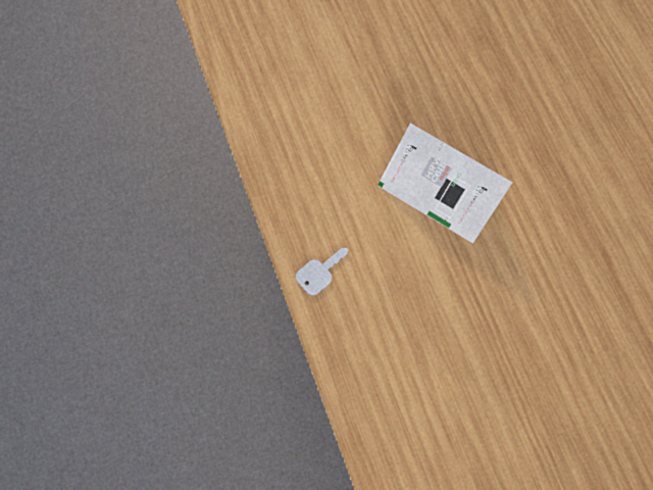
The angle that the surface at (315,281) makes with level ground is 0°.
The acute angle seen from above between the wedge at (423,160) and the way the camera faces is 57°.
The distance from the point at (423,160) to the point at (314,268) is 12.9 cm.
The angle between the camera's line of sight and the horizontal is 73°.
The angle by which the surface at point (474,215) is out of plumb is 46°.
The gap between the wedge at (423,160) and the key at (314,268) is 6.3 cm.
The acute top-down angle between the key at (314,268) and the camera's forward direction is 48°.
